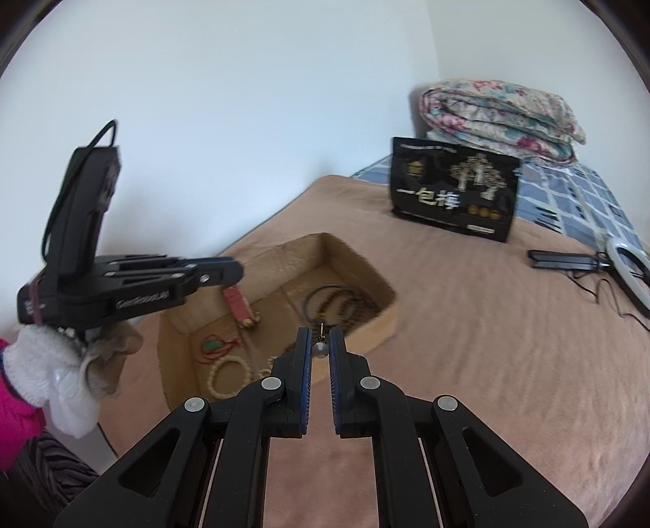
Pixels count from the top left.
<question>Not the pixel distance, the real one: how far is the surface at (356, 224) from the surface at (461, 149)? (Unit: cm) Digits only.</question>
<answer>23.6</answer>
<question>Check whether the camera can see a tan blanket. Reply YES or NO.</question>
<answer>YES</answer>
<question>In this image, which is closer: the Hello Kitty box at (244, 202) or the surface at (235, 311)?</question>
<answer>can't see any Hello Kitty box</answer>
<question>how much deeper in the frame is the surface at (300, 277) than the surface at (488, 321)
(Unit: cm) Digits only.</question>
<answer>11.1</answer>
